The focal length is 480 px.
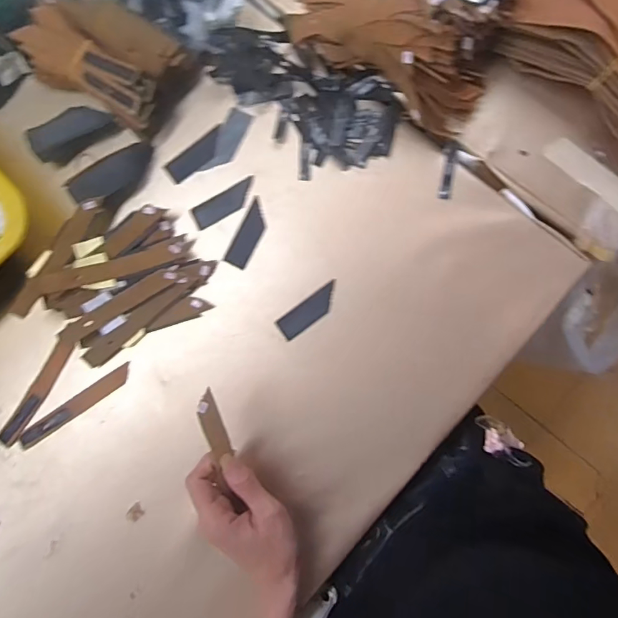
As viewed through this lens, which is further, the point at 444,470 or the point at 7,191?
the point at 444,470

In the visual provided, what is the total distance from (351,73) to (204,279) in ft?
0.765

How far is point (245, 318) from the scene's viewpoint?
0.441 meters

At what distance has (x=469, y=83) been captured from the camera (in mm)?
411

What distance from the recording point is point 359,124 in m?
0.432

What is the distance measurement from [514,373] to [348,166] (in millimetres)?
898

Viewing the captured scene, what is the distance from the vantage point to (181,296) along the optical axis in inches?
17.07

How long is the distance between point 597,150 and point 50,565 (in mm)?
616

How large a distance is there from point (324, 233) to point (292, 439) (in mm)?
188

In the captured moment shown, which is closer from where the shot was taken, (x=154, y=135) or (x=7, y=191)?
(x=7, y=191)

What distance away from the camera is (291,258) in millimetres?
437

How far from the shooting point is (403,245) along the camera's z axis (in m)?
0.430

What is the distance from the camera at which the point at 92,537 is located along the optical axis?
17.15 inches

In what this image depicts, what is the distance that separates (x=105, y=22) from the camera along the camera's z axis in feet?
1.344

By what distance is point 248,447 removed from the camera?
0.430 metres

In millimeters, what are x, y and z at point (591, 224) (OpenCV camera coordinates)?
(247, -74, 418)

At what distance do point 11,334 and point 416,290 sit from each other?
1.221ft

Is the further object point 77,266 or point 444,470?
point 444,470

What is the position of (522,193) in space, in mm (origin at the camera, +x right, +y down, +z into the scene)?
(192, -103, 430)

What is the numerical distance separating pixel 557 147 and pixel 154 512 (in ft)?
1.598

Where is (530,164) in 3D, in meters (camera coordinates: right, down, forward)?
(0.198, -0.129, 0.428)
